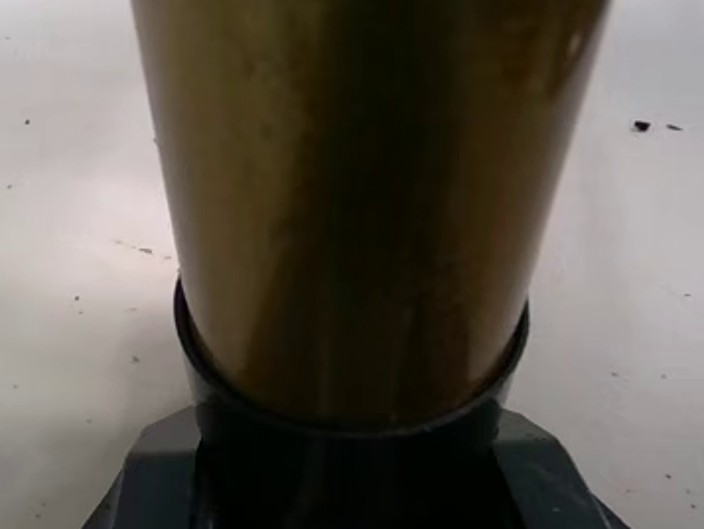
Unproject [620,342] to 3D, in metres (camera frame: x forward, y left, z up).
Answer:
(0.126, -0.041, -0.012)

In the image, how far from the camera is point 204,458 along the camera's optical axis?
0.077m

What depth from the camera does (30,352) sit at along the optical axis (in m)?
0.111

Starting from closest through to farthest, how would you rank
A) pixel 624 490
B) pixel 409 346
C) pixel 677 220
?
pixel 409 346, pixel 624 490, pixel 677 220

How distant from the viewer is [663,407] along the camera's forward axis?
0.383ft

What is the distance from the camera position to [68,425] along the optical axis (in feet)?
0.337

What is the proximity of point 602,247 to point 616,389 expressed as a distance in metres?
0.033

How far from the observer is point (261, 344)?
0.197 ft

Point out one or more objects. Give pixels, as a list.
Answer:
- gold barrel (369, 131)

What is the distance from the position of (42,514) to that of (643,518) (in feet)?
0.253

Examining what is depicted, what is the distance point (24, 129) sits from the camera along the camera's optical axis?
0.503 feet

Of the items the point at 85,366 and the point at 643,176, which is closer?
the point at 85,366

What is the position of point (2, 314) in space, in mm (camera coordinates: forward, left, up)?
(116, 54, -8)

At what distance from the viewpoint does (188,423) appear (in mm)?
83

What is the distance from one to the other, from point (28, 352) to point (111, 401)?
0.054 ft

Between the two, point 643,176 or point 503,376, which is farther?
point 643,176

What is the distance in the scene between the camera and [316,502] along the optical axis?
0.069m
